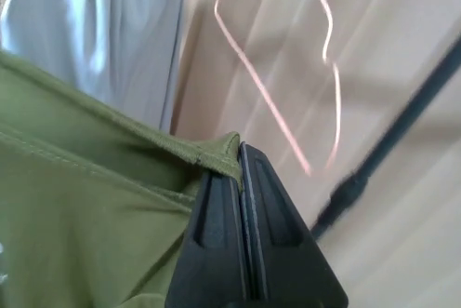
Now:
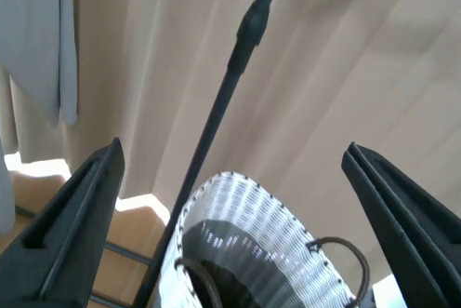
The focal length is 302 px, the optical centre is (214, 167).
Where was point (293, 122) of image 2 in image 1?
[367, 239]
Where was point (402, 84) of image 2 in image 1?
out of view
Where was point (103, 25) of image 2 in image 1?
[195, 136]
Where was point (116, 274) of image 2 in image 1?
out of view
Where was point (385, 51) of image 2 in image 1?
out of view
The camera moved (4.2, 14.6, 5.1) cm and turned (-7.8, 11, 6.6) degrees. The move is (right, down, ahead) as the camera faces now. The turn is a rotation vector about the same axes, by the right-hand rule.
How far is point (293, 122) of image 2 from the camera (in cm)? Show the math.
Same point in image 1: (367, 239)
Lens distortion: small
Corrected for the turn = (367, 239) rotated by (7.8, -11, -6.6) degrees = (302, 180)
Shift in y = 180 − 122 = 58 px
Pixels from centre = 180 − 167 = 13 px
Depth = (focal length × move down − pixels from centre × move ahead) ÷ shift = (302 × 14.6 − 13 × 5.1) ÷ 58 = (4409.2 − 66.3) ÷ 58 = 4342.9 ÷ 58 = 74.9 cm
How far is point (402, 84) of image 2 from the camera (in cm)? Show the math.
Same point in image 1: out of view, so can't triangulate
Estimated depth ≈ 64.5 cm
